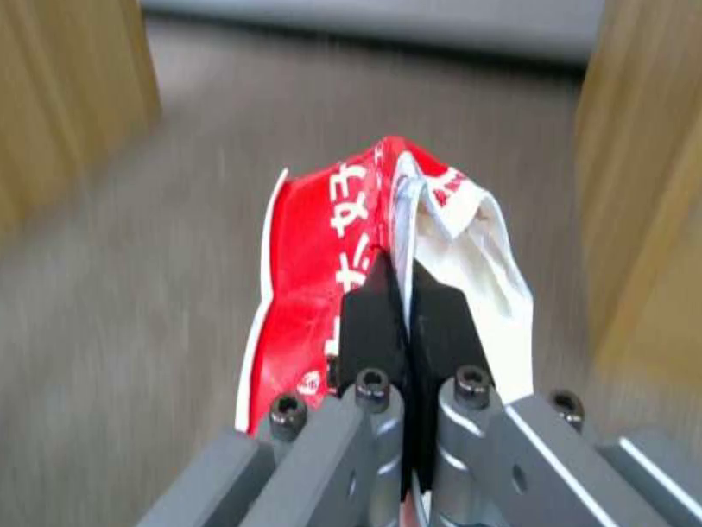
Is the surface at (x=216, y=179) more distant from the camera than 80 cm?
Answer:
no
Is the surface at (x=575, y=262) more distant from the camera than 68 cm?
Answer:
no
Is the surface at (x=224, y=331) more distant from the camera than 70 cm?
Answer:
no
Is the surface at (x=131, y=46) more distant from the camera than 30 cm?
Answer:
yes
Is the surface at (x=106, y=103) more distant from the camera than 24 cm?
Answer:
yes
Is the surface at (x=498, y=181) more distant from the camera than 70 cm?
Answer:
no
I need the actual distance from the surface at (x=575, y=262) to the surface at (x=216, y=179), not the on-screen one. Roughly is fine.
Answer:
43 cm
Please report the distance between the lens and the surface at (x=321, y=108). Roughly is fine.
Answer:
67 cm
